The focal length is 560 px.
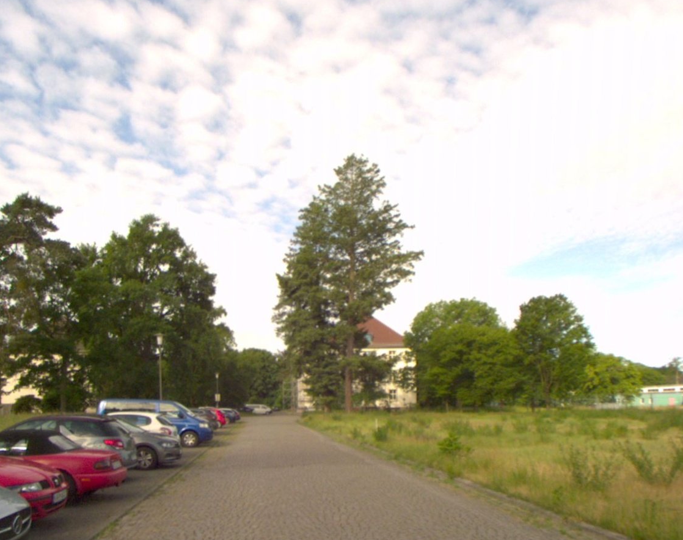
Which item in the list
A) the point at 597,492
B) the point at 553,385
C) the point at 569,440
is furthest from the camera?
the point at 553,385

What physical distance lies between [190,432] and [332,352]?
145ft

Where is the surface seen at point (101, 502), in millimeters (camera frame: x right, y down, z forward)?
(-4341, 4081, 9018)

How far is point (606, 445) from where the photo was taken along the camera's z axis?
59.9 feet

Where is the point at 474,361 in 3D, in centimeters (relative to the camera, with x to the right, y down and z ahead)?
(1660, 1164, 7197)

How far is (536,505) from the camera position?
8.13 metres

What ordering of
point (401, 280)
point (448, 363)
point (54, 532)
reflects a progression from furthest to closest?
point (448, 363)
point (401, 280)
point (54, 532)

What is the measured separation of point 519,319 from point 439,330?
17.9 m

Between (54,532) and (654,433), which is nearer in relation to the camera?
(54,532)

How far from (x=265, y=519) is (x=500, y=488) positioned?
4.42m

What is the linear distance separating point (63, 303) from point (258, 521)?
57178 mm

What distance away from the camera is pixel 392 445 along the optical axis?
701 inches

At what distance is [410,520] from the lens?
727 cm

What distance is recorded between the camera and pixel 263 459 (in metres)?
16.2

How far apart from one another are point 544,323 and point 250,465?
144 feet

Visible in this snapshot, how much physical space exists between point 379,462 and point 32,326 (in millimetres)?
40560

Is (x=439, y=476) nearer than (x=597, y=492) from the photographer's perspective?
No

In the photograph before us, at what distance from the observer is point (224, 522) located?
7.26 metres

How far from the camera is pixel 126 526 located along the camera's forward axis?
24.1 ft

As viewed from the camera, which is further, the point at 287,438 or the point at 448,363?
the point at 448,363

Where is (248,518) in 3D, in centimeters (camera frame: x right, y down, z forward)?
(-137, 362, 761)

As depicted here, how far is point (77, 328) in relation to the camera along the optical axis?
60.7m

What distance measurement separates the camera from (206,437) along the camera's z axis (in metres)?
21.1
